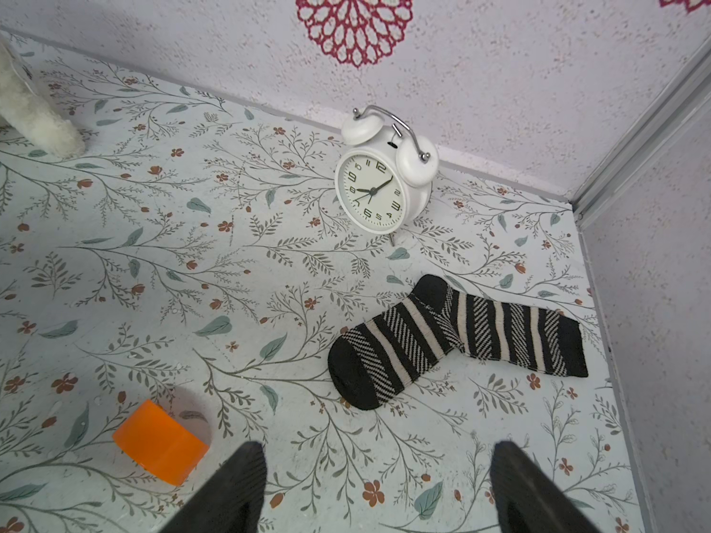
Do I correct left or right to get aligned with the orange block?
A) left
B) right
A) left
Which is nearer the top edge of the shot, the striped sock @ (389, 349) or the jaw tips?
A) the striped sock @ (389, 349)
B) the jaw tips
A) the striped sock @ (389, 349)
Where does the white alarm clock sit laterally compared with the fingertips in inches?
0.4 inches to the right.
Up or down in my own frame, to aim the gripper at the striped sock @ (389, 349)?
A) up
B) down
B) down
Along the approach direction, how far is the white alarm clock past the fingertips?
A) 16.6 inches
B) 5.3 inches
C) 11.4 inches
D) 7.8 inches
C) 11.4 inches
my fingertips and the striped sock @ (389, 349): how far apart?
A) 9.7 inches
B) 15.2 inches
A) 9.7 inches
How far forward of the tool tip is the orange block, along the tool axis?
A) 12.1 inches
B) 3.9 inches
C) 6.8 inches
B) 3.9 inches
